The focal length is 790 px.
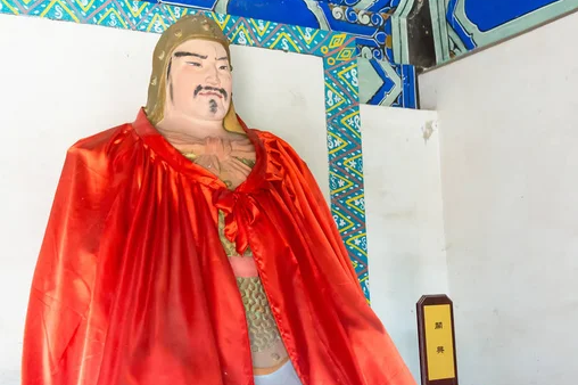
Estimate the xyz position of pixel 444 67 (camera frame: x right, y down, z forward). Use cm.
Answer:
(61, -49, 311)

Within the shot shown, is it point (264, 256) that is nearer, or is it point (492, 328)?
point (264, 256)

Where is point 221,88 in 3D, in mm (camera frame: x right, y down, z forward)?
(-166, -255, 1955)

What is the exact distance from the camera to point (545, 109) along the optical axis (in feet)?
8.67

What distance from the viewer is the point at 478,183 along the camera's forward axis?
115 inches

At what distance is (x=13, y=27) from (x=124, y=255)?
97 centimetres

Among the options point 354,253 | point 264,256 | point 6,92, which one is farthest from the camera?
point 354,253

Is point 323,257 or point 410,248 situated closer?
point 323,257

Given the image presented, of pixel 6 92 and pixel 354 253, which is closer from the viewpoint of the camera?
pixel 6 92

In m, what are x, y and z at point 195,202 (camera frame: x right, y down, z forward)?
(-0.21, 0.02, 1.77)

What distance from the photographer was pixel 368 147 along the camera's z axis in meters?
2.99

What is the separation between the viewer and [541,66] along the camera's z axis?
2674mm

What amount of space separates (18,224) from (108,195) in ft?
1.90

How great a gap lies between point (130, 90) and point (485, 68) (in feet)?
4.32

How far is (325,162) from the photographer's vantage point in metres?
2.63

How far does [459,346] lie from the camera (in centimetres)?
297

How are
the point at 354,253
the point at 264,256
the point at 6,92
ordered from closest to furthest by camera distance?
the point at 264,256
the point at 6,92
the point at 354,253

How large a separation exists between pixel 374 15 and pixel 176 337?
2.03 meters

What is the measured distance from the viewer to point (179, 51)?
1950mm

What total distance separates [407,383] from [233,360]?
15.9 inches

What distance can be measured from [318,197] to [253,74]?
0.71 metres

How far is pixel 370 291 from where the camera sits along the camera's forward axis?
2.91 m

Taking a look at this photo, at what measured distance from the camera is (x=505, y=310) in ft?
9.11
